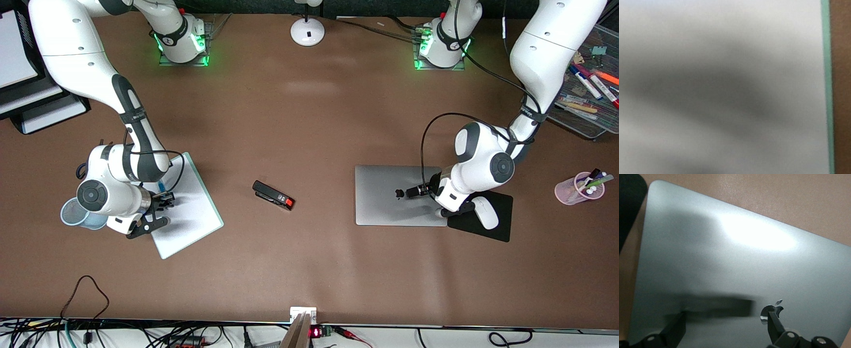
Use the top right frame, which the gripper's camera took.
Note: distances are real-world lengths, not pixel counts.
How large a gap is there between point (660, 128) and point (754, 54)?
56 millimetres

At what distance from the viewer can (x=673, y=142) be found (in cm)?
14.7

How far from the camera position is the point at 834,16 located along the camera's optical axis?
0.147 m

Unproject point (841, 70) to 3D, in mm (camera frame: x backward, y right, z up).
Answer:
(-150, 49, 7)

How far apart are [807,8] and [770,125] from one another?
0.054 m

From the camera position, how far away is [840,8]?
14.7 centimetres

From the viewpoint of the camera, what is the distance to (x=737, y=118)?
14.8 centimetres

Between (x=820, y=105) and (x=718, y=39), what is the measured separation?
0.057 m

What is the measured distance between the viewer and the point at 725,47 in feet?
0.471

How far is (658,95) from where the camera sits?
0.144 m

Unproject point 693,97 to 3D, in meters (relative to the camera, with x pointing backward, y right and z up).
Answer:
(-0.145, -0.020, -0.005)

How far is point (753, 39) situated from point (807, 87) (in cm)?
3.4

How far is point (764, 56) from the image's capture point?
0.145 meters

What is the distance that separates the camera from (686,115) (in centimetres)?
14.6

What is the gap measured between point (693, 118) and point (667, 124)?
0.042ft

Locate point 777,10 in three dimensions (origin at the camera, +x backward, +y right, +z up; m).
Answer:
(-0.143, 0.018, 0.033)

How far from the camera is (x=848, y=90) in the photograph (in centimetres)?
15.2

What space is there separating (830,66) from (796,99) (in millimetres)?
21
